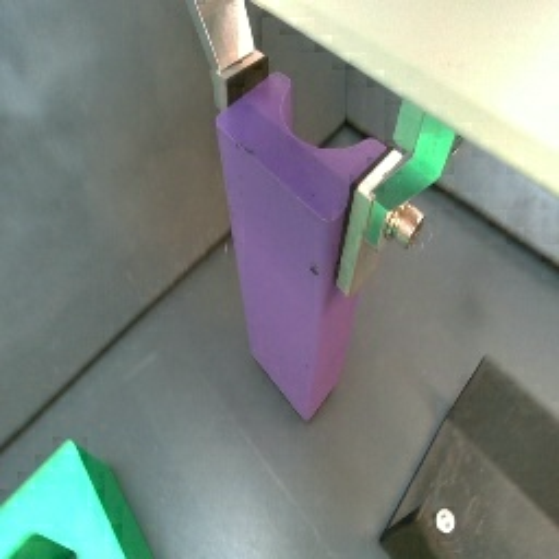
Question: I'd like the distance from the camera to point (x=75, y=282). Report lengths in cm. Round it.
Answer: 25

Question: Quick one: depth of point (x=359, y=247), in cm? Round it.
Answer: 13

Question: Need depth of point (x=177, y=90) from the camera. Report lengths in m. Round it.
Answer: 0.28

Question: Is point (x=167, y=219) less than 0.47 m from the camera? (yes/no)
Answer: yes

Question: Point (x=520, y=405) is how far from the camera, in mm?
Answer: 206

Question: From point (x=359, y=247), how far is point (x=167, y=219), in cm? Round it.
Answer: 20

